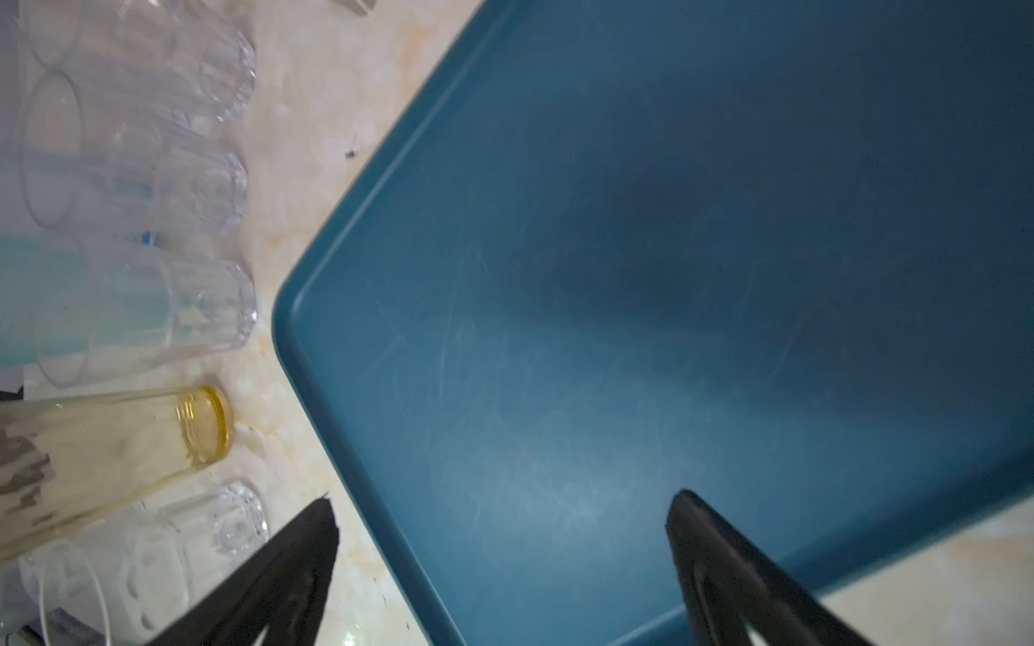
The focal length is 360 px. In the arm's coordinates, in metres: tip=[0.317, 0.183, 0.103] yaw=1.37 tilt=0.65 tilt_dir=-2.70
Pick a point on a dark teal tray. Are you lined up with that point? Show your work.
Dark teal tray: at (669, 261)
Where the gripper would land if lowered vertically: (573, 426)
Error right in the image ≈ 0.043 m
Error up in the image ≈ 0.070 m
Image right, in the arm's axes = (cos(yaw), sin(yaw)) = (cos(1.37), sin(1.37)) = (0.199, 0.980)
Image up, in the arm's axes = (-sin(yaw), cos(yaw)) = (-0.980, 0.199)
Move = error right · image right + error up · image up = 0.043 · (0.199, 0.980) + 0.070 · (-0.980, 0.199) = (-0.060, 0.056) m
Target = tip + move = (0.317, 0.183) + (-0.060, 0.056) = (0.257, 0.239) m
Distance to move = √((-0.060)² + 0.056²) = 0.082 m
Lined up (within 0.02 m)? 0.082 ≥ 0.02, so no
